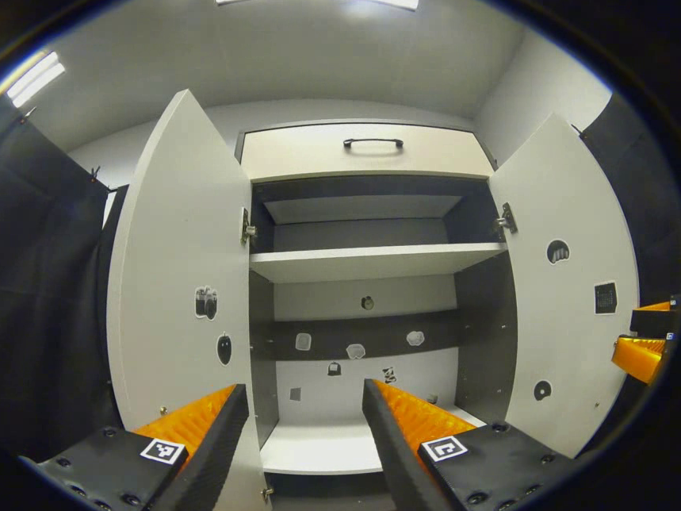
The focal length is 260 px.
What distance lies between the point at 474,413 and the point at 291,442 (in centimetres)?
46.6

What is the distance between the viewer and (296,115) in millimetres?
1429

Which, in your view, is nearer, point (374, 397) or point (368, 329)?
point (374, 397)

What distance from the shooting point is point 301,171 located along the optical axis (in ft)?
1.459

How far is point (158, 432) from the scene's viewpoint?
0.053 m

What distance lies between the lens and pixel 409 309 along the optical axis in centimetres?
63.2

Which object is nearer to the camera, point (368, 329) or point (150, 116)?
point (368, 329)

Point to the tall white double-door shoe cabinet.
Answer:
(365,250)

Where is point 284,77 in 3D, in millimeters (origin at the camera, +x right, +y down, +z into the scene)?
(-310, -1376, 1276)

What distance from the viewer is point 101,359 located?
1.614 feet

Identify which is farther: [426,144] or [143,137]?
[143,137]

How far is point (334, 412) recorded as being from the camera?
0.601 m

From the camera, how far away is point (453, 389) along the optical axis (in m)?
0.615

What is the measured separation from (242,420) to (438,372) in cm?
68.0

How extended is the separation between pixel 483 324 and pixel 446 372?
23.4 cm

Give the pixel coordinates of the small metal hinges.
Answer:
(248, 232)

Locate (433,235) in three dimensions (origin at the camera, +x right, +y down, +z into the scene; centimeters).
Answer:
(26.6, -6.7, 68.8)

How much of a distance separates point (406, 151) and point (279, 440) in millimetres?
798

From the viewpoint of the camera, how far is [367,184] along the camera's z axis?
494mm
